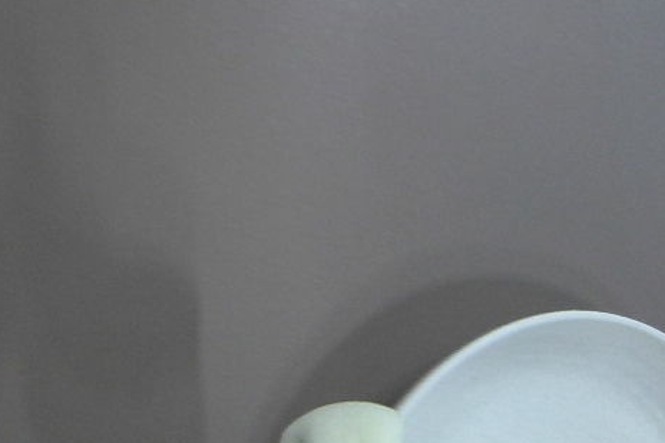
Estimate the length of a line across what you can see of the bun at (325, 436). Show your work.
Actual size ≈ 2.7 cm
Edges: (281, 436), (403, 436)
Size in the image = 403 − 281 = 122 px
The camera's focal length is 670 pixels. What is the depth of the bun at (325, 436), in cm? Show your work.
Depth = focal length × actual size / size in the image = 670 × 2.7 / 122 = 14.8 cm
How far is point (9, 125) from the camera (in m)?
0.215
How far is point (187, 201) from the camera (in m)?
0.229
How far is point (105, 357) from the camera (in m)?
0.211
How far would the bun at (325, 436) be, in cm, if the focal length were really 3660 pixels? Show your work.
Depth = focal length × actual size / size in the image = 3660 × 2.7 / 122 = 81.0 cm
